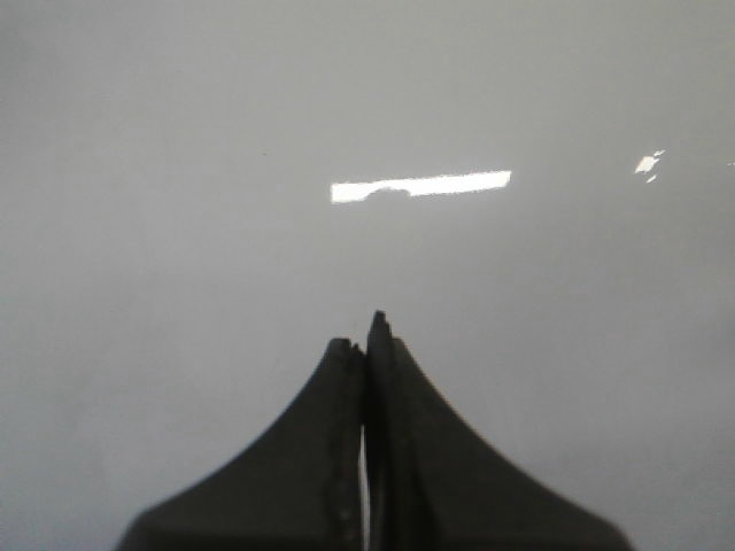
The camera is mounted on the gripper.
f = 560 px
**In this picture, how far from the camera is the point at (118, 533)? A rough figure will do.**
That's 14 inches.

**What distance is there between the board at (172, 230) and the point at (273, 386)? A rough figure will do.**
Somewhere around 5 inches.

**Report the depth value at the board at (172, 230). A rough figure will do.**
About 14 inches from the camera.

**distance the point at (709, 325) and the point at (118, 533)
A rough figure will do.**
Somewhere around 17 inches.

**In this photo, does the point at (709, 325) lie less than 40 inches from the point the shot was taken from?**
Yes

